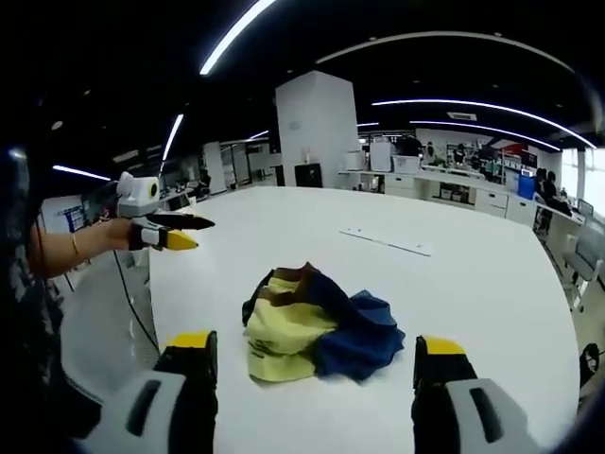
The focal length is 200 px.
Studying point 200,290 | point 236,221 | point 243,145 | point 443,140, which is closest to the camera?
point 200,290

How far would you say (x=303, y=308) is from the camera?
0.805 ft

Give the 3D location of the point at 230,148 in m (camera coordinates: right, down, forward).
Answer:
(-2.608, -3.055, 5.455)

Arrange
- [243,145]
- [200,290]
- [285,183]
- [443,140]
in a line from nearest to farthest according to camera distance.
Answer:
[200,290] < [285,183] < [443,140] < [243,145]

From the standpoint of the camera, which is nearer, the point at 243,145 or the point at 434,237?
the point at 434,237

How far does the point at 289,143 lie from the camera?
301.5 cm

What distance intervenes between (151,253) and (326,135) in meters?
2.765

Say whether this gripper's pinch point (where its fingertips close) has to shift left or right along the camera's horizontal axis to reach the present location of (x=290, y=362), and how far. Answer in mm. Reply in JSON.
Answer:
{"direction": "left", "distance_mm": 39}

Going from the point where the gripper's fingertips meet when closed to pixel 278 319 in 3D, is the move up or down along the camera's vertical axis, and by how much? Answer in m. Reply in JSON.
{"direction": "down", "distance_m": 0.039}

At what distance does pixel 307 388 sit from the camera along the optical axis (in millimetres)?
195

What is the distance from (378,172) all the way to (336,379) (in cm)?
249.9

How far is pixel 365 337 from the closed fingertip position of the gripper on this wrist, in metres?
0.121

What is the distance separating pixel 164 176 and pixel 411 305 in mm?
6568

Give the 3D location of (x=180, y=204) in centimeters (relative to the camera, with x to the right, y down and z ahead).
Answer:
(-358.4, -106.3, 449.7)

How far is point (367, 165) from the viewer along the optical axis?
2.513m

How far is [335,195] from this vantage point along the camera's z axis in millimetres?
1123

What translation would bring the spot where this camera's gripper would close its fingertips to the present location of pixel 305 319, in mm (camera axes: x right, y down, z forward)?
(-19, 40, 112)

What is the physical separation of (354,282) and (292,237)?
292 mm

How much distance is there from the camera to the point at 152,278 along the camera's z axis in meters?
0.460

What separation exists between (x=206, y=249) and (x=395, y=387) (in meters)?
0.652

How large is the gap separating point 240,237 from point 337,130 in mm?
2789

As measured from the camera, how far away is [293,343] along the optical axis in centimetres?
21.9

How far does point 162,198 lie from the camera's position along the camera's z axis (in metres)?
4.109

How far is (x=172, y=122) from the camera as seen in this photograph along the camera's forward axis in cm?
308.8

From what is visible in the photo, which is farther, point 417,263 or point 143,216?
point 417,263

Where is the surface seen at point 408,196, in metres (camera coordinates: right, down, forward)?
(1.141, -0.562, 2.115)

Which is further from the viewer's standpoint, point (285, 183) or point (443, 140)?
point (443, 140)
